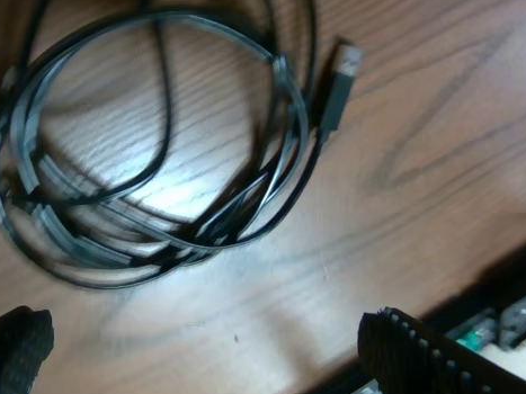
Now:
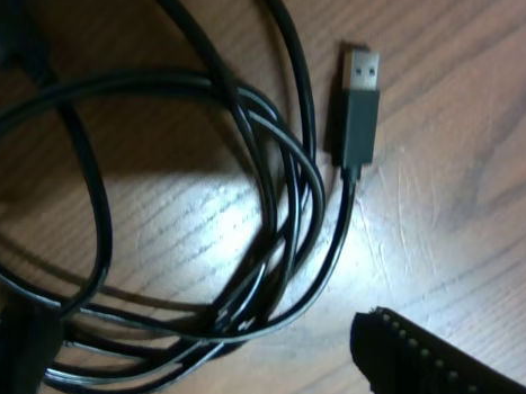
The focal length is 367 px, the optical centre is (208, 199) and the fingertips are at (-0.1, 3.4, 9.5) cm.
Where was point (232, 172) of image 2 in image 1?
[240, 115]
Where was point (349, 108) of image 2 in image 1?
[333, 85]
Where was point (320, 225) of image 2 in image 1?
[291, 172]
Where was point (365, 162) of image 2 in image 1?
[333, 129]
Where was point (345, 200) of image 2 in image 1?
[313, 156]
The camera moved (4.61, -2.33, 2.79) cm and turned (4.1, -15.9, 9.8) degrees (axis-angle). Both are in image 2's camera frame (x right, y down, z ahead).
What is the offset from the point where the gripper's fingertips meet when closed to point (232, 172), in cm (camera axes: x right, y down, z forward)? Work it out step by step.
Same point in image 1: (240, 115)
Lens distortion: small
With the camera's turn undone = (240, 115) rotated by (-4.1, 15.9, -9.8) degrees = (333, 125)
Disparity in x = 333 - 232 = 101 px
Pixels from centre = 333 - 208 = 125 px
Depth = (focal length * move right - pixels from centre * move ahead) / disparity = (367 * 4.61 - 125 * 2.79) / 101 = (1691.87 - 348.75) / 101 = 1343.12 / 101 = 13.3 cm
Right of the camera = (x - centre x) * depth / focal length = (232 - 208) * 13.3 / 367 = 0.9 cm
Down from the camera = (y - centre y) * depth / focal length = (172 - 199) * 13.3 / 367 = -1.0 cm
From the fingertips = (right, down, depth) - fingertips = (0.9, -1.0, 13.3) - (-0.1, 3.4, 9.5) = (1.0, -4.4, 3.8) cm
Between the fingers? no
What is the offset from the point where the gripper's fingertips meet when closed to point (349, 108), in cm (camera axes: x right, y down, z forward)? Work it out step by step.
Same point in image 1: (333, 85)
Lens distortion: small
With the camera's turn undone = (333, 85) rotated by (-4.1, 15.9, -9.8) degrees = (434, 69)
Disparity in x = 434 - 349 = 85 px
Pixels from centre = 434 - 208 = 226 px
Depth = (focal length * move right - pixels from centre * move ahead) / disparity = (367 * 4.61 - 226 * 2.79) / 85 = (1691.87 - 630.54) / 85 = 1061.33 / 85 = 12.5 cm
Right of the camera = (x - centre x) * depth / focal length = (349 - 208) * 12.5 / 367 = 4.8 cm
Down from the camera = (y - centre y) * depth / focal length = (108 - 199) * 12.5 / 367 = -3.1 cm
From the fingertips = (right, down, depth) - fingertips = (4.8, -3.1, 12.5) - (-0.1, 3.4, 9.5) = (4.9, -6.5, 3.0) cm
Between the fingers? no
